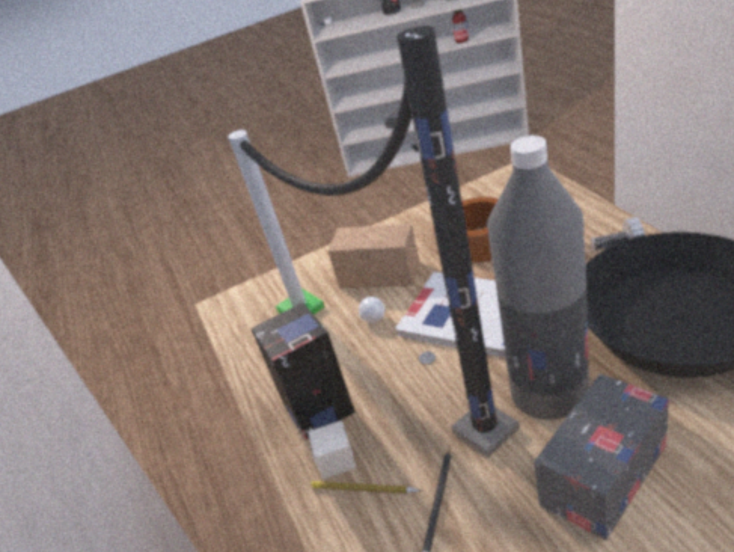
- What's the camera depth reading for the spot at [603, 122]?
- ~2718 mm
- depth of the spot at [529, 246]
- ~619 mm
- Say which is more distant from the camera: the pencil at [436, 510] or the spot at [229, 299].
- the spot at [229, 299]
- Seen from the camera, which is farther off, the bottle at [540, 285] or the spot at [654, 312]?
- the spot at [654, 312]
